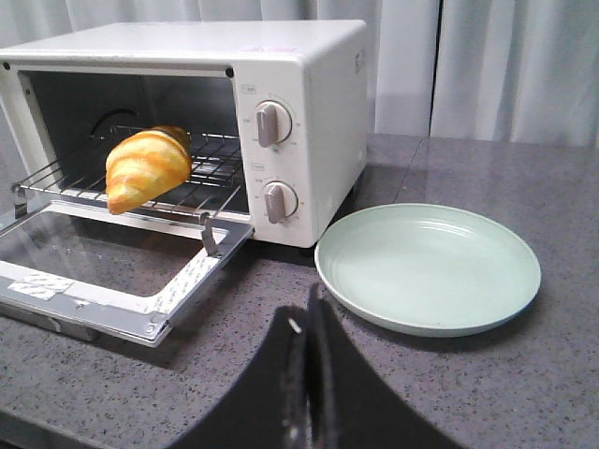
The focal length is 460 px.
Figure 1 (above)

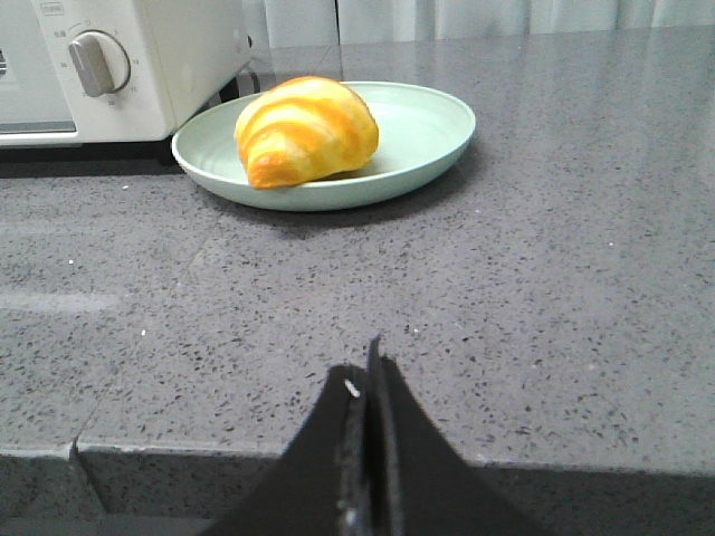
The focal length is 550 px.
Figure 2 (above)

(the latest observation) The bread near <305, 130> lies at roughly 282mm from the camera.
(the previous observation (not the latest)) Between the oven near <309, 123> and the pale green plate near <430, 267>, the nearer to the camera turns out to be the oven.
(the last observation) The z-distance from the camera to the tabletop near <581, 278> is 247mm.
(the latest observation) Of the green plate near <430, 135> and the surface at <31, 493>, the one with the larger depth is the green plate near <430, 135>.
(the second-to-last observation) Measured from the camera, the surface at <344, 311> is 404mm away.
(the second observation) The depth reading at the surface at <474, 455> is 173mm.
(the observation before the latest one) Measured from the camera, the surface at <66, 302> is 383mm away.
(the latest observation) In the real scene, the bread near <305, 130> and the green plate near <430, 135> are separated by 131mm, point to point.
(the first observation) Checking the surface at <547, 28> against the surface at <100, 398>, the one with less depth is the surface at <100, 398>.
